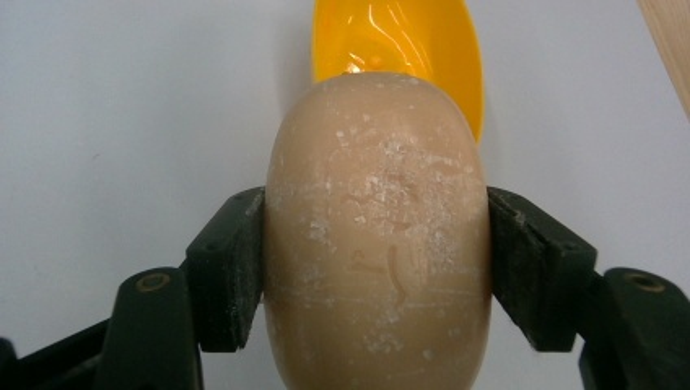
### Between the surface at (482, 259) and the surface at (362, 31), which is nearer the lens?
surface at (482, 259)

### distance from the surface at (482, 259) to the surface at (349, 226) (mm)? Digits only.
32

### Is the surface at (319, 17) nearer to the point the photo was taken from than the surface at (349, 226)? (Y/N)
N

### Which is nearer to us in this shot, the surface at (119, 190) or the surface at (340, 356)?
surface at (340, 356)

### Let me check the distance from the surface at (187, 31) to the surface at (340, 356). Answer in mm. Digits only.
196

